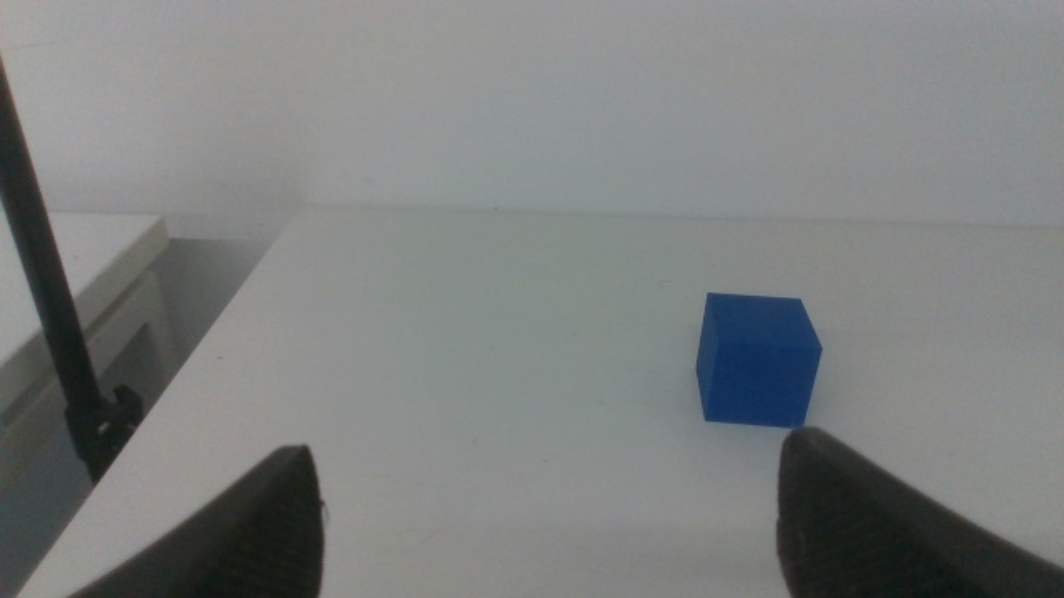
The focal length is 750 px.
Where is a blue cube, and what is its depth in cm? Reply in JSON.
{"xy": [757, 359], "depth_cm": 36.7}
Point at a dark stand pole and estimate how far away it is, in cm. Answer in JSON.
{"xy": [60, 316], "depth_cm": 39.6}
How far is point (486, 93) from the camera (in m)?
0.579
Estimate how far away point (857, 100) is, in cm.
57.9
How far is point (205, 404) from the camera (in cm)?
40.3
